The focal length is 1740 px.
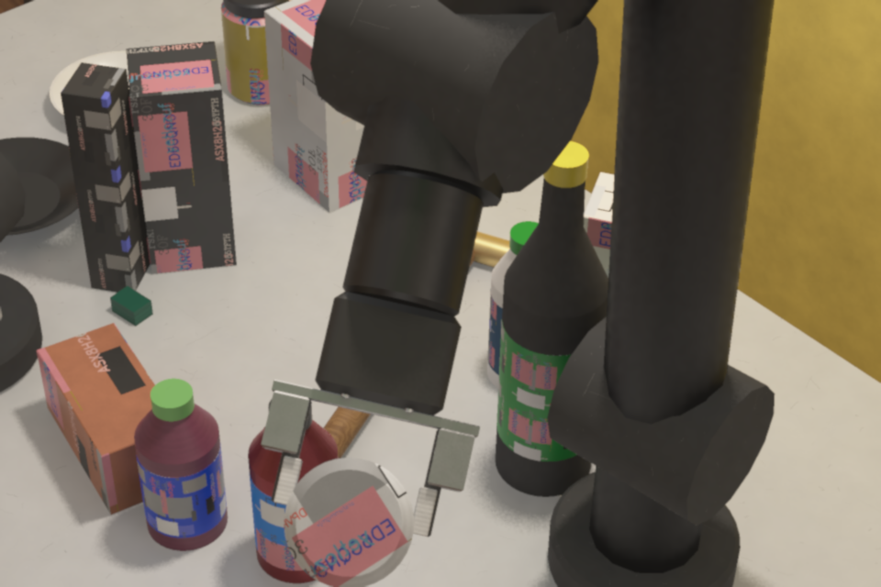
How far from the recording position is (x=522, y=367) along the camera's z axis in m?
1.26

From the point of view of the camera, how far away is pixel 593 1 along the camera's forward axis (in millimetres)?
901

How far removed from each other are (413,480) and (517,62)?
0.55 meters

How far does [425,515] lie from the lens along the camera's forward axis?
35.50 inches

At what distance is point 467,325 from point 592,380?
1.101ft

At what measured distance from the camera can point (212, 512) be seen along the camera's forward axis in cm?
128.6

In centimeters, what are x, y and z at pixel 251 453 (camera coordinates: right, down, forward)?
(-13.2, 11.2, 122.3)

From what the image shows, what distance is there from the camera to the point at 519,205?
1615mm

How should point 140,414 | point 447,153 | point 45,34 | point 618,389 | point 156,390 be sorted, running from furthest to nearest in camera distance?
point 45,34, point 140,414, point 156,390, point 618,389, point 447,153

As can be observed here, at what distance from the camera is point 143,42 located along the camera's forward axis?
1812 mm

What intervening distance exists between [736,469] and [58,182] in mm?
742

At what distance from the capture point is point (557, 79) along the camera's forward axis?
92.1 cm

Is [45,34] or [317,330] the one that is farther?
[45,34]

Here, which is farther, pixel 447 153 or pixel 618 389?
pixel 618 389

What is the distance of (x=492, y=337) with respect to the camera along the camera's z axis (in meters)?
1.41

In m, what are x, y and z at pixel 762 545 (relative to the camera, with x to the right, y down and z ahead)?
(0.242, 0.190, 1.310)

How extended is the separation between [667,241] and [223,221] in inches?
22.82
